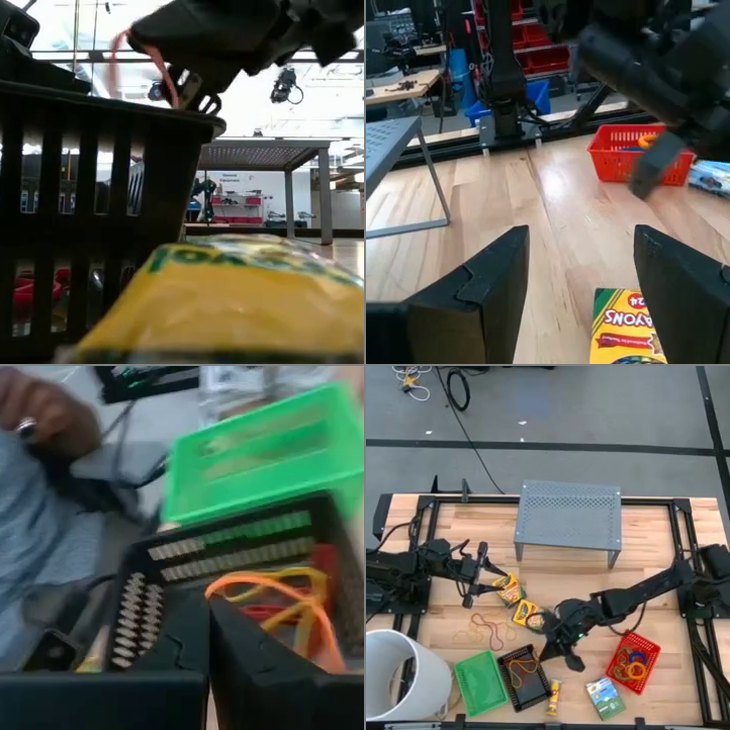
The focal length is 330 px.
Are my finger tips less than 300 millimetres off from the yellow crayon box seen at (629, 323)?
yep
